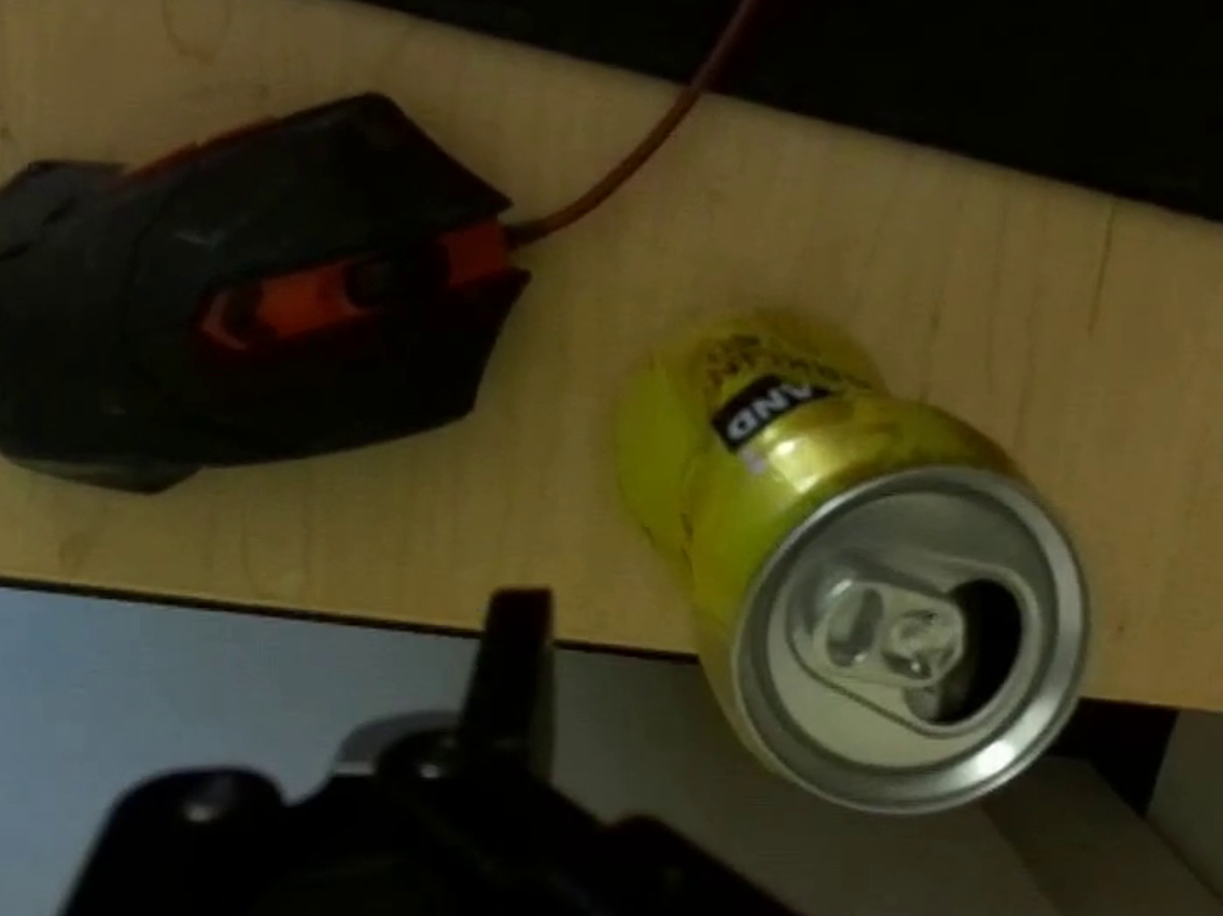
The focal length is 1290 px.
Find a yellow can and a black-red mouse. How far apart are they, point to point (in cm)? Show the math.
Yellow can: at (838, 554), depth ≈ 17.0 cm
Black-red mouse: at (235, 312), depth ≈ 22.7 cm
Offset across the image ≈ 10.7 cm
Depth offset = 22.7 - 17.0 = 5.7 cm
Total distance = sqrt(offset across the image^2 + depth offset^2) = sqrt(10.7^2 + 5.7^2) = 12.1 cm
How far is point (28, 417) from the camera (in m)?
0.23
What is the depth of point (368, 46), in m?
0.25
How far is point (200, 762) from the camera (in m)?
0.77
